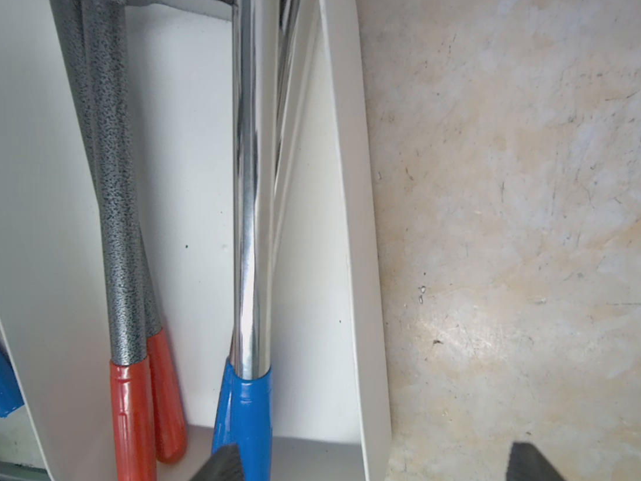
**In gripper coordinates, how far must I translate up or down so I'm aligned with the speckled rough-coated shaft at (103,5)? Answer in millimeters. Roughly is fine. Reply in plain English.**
Go 91mm up.

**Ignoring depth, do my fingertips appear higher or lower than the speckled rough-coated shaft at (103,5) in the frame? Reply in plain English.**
The fingertips are lower in the frame.

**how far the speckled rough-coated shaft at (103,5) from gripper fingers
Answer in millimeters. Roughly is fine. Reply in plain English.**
Around 266mm to the speckled rough-coated shaft at (103,5).

